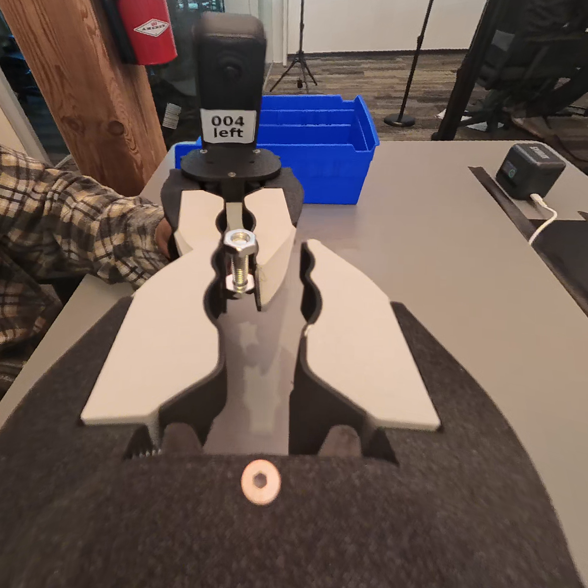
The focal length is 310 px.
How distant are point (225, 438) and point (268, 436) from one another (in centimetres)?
3.6

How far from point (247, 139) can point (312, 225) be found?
238 mm

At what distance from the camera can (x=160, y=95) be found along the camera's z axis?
6.563 feet

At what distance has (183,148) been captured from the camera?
0.408 metres

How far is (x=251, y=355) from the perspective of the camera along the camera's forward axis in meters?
0.319

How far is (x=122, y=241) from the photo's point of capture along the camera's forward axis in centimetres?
31.7

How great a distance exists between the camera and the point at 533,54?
1833 mm

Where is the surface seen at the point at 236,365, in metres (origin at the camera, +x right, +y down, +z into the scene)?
(-0.059, 0.068, 0.310)

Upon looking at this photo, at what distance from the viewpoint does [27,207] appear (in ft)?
1.100

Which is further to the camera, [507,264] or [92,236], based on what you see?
[507,264]

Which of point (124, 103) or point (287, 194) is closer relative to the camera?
point (287, 194)

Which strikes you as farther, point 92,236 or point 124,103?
point 124,103

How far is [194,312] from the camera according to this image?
8.6 cm

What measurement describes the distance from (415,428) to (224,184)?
0.605ft

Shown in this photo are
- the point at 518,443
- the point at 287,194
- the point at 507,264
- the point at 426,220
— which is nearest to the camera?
the point at 518,443

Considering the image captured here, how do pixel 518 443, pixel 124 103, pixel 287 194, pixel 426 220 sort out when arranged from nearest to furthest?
pixel 518 443, pixel 287 194, pixel 426 220, pixel 124 103

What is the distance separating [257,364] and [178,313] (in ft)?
0.772

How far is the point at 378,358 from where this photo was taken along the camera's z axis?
3.12 inches

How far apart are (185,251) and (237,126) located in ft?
0.381

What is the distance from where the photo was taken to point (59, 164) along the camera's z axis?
2031 millimetres

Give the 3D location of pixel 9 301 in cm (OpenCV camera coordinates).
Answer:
(-33.3, 0.8, 33.3)

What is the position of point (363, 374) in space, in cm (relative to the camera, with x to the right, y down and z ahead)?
(1.5, 1.8, 7.5)

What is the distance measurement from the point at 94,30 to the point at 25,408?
751 mm
